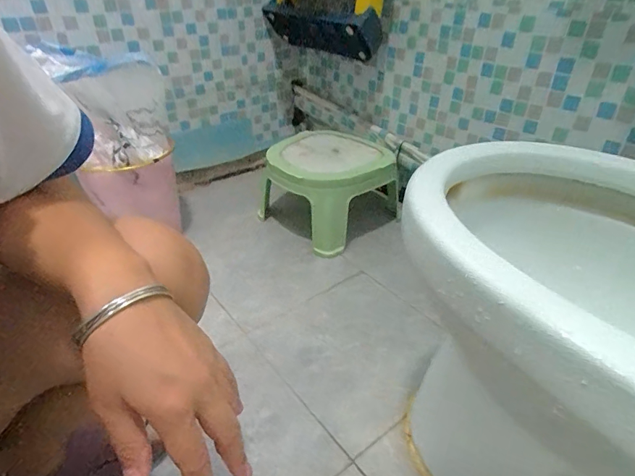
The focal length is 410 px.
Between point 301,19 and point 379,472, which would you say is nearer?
point 379,472

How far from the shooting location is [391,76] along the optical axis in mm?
1070

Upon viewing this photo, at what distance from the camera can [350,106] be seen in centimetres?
123.9

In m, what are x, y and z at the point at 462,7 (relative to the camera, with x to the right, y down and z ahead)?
(0.303, -0.483, 0.853)

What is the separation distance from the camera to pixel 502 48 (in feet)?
2.631

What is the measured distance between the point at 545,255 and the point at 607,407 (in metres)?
0.320

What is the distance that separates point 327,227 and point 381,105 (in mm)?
415

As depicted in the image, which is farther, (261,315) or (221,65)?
(221,65)

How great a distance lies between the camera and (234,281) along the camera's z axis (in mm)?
888

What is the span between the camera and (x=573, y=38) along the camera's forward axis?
2.231 ft

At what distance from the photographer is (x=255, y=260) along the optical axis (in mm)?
959

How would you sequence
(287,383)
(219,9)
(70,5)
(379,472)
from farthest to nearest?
(219,9), (70,5), (287,383), (379,472)

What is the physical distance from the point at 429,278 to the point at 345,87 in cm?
101.4

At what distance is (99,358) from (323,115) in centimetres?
115.2

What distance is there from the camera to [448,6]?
35.41 inches

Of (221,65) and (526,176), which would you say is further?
(221,65)

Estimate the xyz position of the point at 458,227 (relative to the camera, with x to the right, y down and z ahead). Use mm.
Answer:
(121, -9, 348)

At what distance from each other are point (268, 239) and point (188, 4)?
0.645 meters

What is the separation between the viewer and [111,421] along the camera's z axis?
9.39 inches

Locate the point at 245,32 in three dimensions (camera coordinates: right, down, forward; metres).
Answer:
(-0.207, -0.594, 1.178)

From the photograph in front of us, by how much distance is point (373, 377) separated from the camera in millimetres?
687

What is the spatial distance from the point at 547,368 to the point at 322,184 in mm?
690

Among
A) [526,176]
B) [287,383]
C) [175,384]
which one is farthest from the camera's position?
[287,383]
